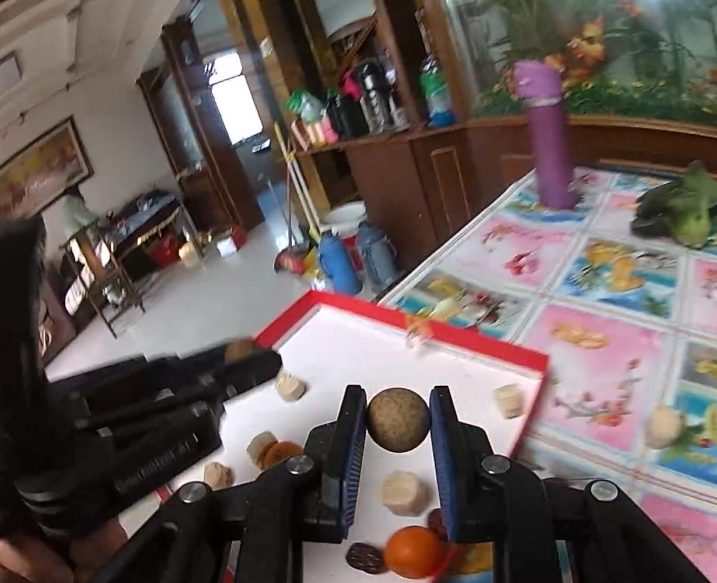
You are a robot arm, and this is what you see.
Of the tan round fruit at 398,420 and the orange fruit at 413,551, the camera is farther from the orange fruit.
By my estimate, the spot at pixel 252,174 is 412.7 cm from the camera.
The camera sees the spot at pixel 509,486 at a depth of 6.6 cm.
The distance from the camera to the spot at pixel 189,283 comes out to 301.2 cm.
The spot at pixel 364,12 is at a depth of 422.0 cm.
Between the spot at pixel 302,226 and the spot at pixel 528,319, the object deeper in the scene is the spot at pixel 302,226.
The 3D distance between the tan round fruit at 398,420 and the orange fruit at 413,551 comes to 11.0 cm.
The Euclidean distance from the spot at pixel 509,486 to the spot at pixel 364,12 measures 593.6 cm.
